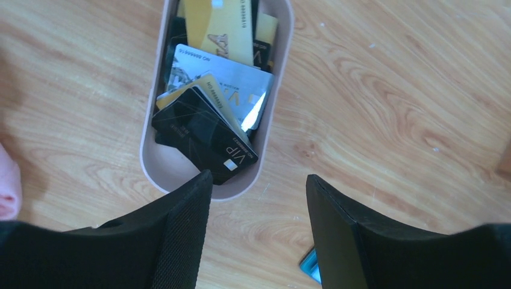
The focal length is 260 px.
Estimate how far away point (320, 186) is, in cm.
12.0
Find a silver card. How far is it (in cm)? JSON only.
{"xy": [235, 90], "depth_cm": 23.2}
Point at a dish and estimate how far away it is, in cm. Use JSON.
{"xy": [166, 165], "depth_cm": 24.4}
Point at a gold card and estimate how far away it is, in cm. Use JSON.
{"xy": [220, 30], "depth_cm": 21.8}
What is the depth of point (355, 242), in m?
0.07
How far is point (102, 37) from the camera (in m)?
0.22
